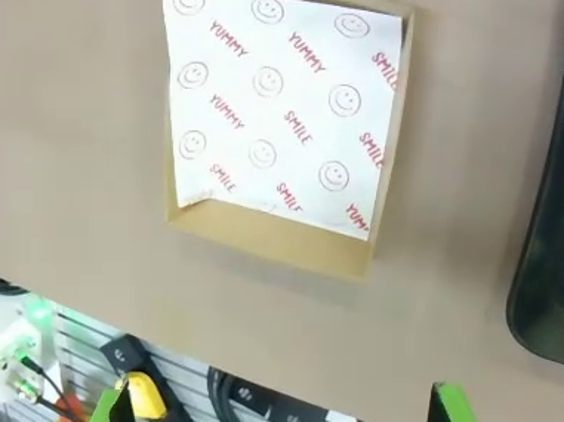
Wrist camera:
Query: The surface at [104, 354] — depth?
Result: 0.643 m.
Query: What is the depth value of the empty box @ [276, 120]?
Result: 0.301 m.
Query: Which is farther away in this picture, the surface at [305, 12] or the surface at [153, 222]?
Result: The surface at [153, 222].
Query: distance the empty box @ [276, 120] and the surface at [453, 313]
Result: 0.150 m.
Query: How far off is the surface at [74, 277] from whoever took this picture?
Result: 0.422 m.
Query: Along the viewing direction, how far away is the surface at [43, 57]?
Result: 0.361 m.
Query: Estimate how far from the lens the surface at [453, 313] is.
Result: 0.295 m.
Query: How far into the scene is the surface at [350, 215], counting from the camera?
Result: 0.301 m.
